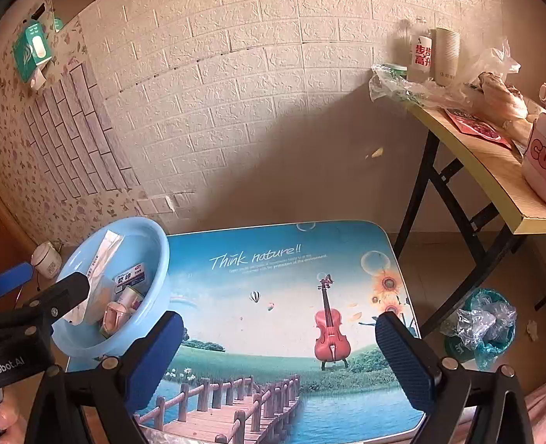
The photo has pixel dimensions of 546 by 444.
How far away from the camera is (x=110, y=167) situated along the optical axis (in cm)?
82.2

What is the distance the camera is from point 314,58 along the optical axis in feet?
1.766

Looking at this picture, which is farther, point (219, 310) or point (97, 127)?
point (97, 127)

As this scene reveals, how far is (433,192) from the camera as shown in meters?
0.803

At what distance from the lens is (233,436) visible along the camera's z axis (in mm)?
189

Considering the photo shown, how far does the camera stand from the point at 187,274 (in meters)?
0.381

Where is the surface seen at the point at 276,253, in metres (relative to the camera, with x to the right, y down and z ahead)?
(0.006, 0.051, 0.390)

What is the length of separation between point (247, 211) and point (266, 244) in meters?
0.566

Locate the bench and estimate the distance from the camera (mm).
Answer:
(279,288), 340 mm

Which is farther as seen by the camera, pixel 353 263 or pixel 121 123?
pixel 121 123

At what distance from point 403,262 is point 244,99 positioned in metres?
0.922

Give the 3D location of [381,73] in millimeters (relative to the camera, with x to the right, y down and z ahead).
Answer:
(227, -325, 401)

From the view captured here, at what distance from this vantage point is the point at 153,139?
2.424 feet

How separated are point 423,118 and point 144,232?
522 mm

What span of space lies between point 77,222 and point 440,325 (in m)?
1.802

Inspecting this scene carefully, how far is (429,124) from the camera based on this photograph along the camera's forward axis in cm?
31.9

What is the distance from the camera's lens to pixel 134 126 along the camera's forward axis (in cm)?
70.0
